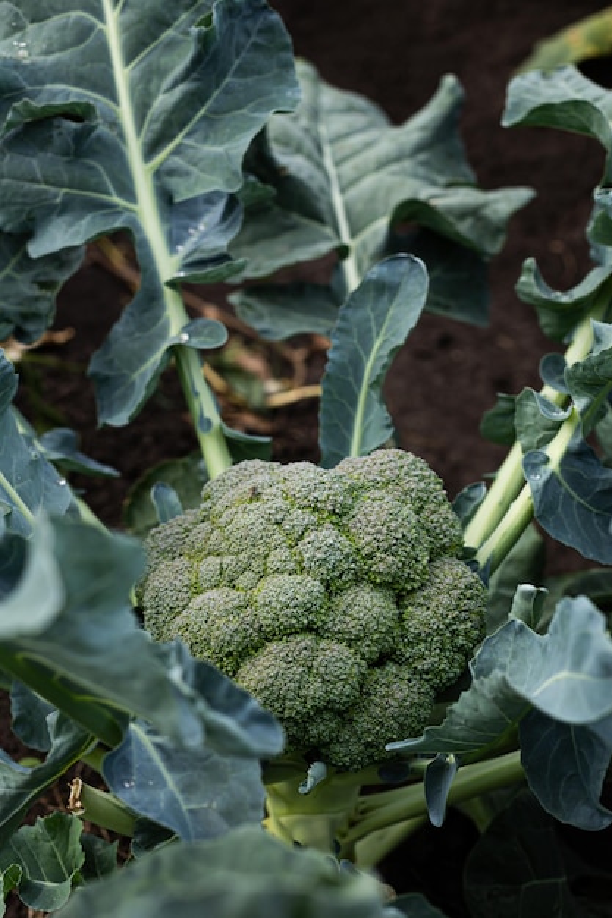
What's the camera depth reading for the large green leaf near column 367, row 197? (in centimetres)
I'd say 96.2 centimeters.
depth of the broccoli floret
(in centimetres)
It's about 73.2 centimeters away.
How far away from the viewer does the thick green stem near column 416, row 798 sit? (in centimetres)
Its depth is about 78.3 centimeters.
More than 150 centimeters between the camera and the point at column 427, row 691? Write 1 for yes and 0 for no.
0
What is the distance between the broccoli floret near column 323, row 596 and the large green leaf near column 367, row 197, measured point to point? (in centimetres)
Around 31.1 centimeters.
